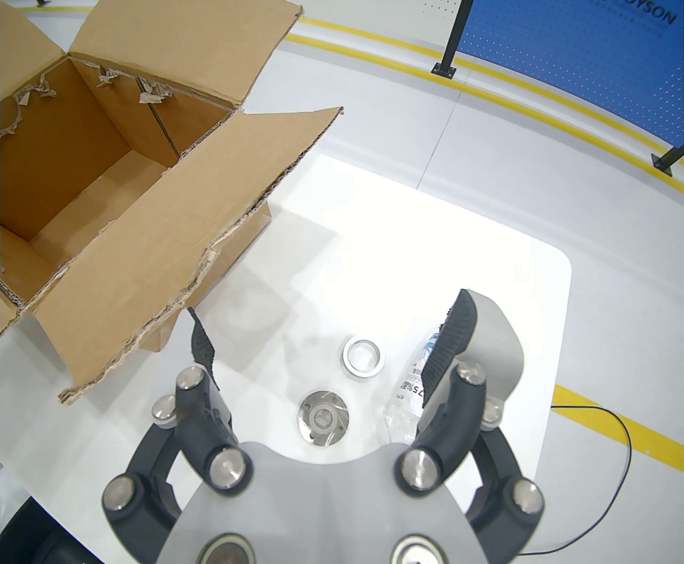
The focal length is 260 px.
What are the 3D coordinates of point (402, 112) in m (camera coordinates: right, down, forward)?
(0.371, -0.974, 1.433)

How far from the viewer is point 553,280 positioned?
0.349 m

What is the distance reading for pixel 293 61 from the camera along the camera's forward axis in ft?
5.257

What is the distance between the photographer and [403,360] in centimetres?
30.7

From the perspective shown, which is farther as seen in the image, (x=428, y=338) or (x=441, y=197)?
(x=441, y=197)

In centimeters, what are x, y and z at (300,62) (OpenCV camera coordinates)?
(-24.0, -143.8, 160.1)

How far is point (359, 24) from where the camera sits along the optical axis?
5.301ft

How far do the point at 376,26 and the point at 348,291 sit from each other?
6.920ft

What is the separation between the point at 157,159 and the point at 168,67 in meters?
0.196

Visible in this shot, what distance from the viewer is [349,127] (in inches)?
53.85

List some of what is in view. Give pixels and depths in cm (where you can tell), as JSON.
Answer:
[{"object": "printed label", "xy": [411, 386], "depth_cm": 25.5}, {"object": "clear bag", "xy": [398, 421]}, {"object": "metal ring", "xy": [363, 356]}]

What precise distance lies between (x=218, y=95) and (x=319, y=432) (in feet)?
1.151

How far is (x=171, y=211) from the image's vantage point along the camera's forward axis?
0.566 ft

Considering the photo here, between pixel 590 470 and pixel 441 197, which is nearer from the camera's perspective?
pixel 590 470

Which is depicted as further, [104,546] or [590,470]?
[590,470]

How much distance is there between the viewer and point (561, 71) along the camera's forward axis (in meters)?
1.323

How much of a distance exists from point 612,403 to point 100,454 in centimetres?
134.9

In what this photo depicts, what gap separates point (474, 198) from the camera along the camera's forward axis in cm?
118.7
